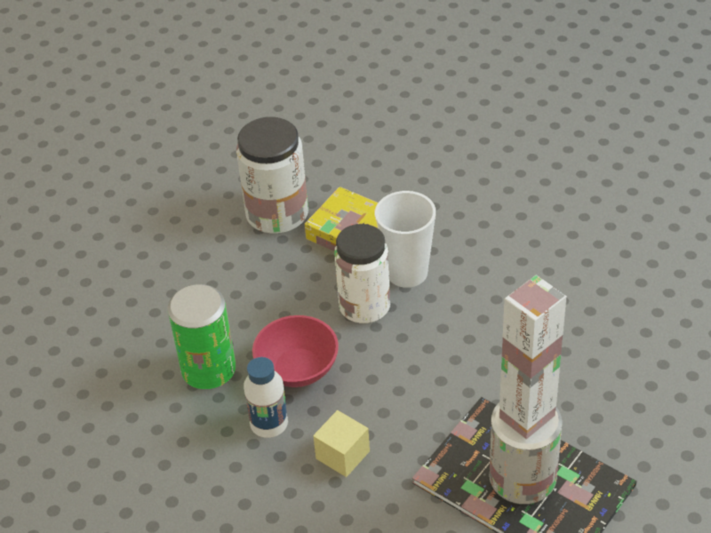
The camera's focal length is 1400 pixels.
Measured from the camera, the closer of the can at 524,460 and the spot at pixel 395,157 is the can at 524,460.
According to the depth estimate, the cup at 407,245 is 1.71 m from the camera.
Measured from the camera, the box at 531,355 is 1.36 m away.
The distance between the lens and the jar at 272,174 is 1.77 m.
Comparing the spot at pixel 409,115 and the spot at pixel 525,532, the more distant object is the spot at pixel 409,115.
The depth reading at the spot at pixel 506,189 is 1.89 m.
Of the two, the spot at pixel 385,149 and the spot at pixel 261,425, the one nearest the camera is the spot at pixel 261,425.
